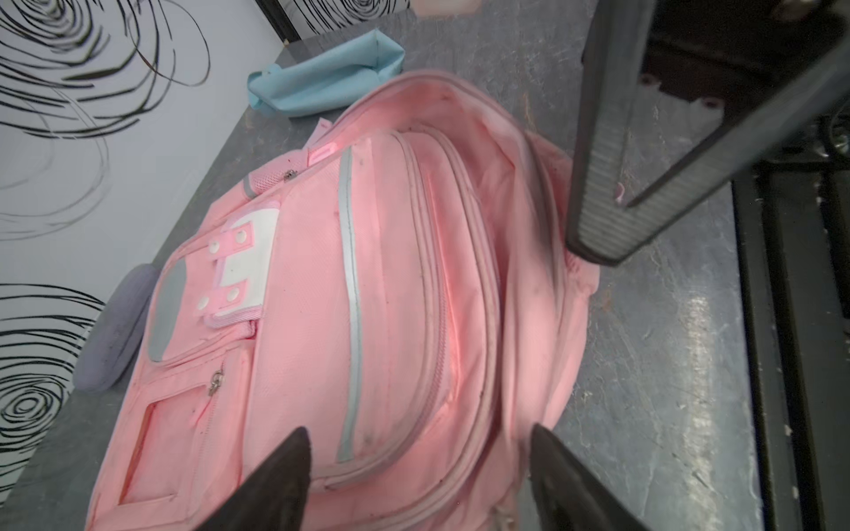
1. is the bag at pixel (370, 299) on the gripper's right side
No.
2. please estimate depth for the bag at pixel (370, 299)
0.179 m.
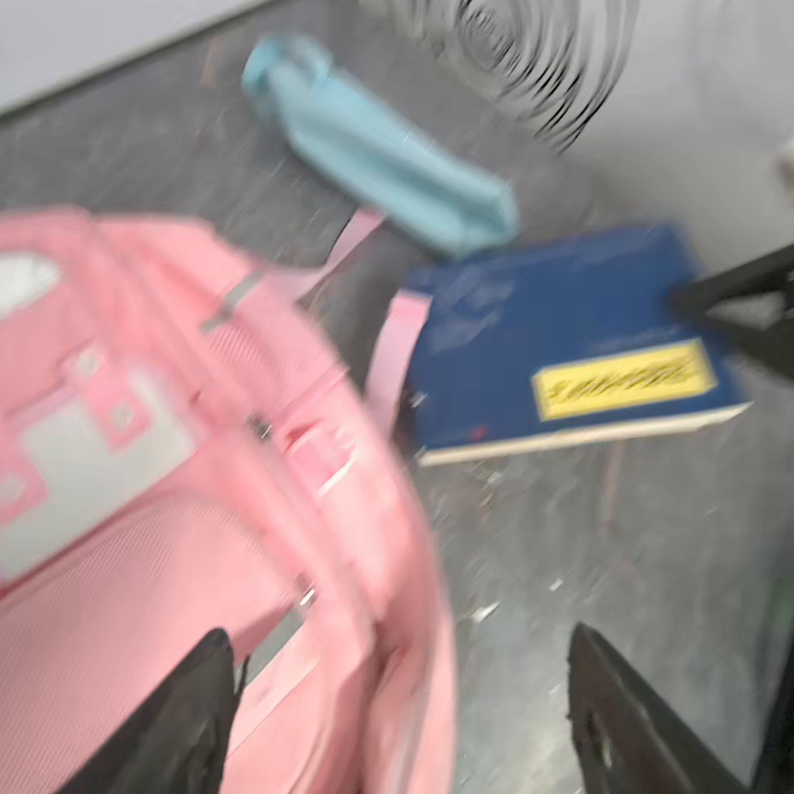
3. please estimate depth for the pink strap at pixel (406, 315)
0.337 m.
